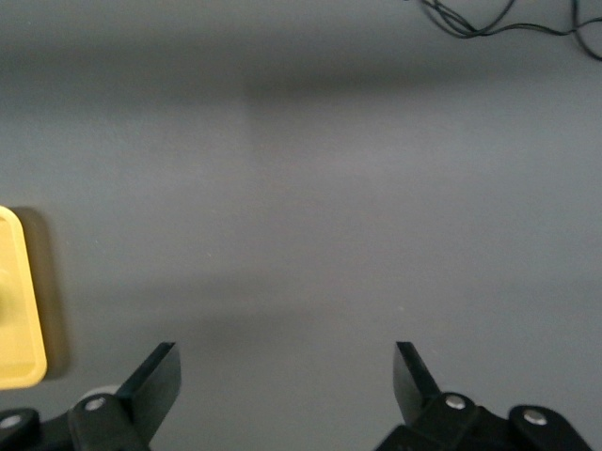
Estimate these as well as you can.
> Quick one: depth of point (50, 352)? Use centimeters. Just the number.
54.9
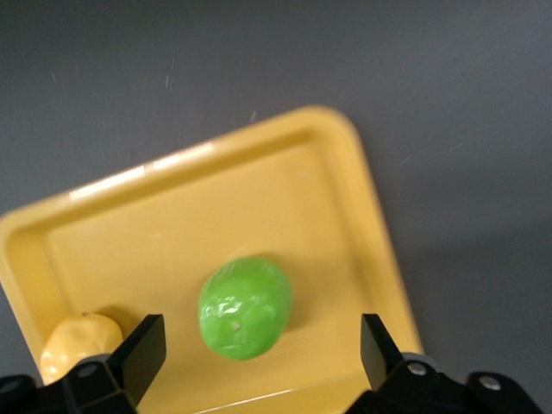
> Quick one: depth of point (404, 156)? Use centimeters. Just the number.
28.1
